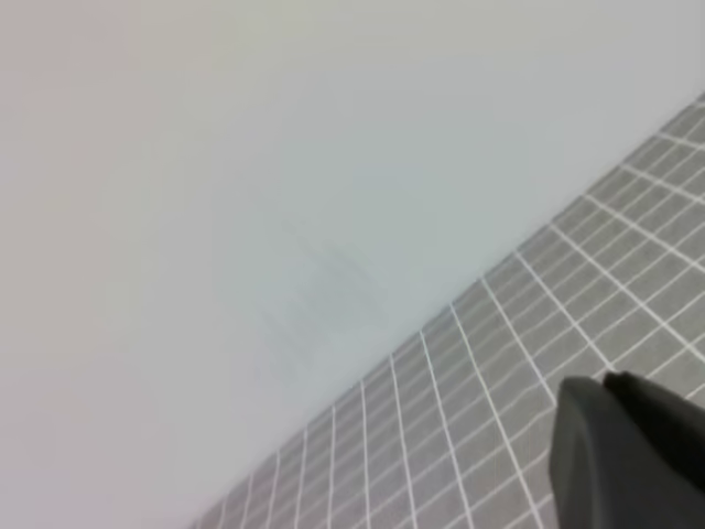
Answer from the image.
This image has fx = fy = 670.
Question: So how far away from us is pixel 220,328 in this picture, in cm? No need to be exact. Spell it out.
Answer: seventy-three centimetres

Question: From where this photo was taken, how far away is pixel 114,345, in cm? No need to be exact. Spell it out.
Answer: seventy-three centimetres

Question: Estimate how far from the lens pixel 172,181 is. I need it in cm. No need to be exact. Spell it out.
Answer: sixty-six centimetres

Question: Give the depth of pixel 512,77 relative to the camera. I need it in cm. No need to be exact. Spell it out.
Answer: sixty-five centimetres

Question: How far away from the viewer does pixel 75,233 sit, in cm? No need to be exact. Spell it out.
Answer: sixty-seven centimetres

